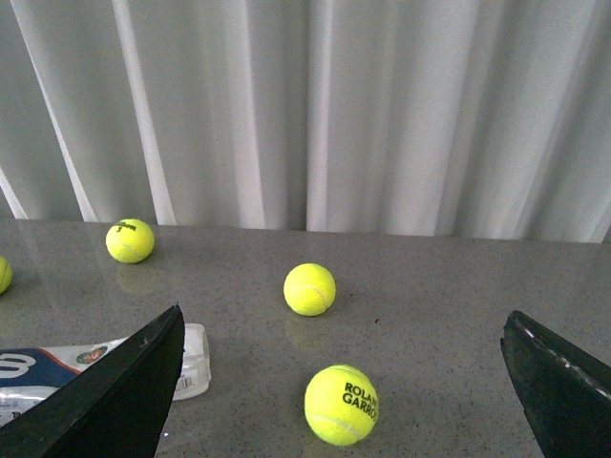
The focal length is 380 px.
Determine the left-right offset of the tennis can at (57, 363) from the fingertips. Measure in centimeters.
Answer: 23.9 cm left
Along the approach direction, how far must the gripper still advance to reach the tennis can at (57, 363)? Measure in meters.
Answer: Roughly 0.166 m
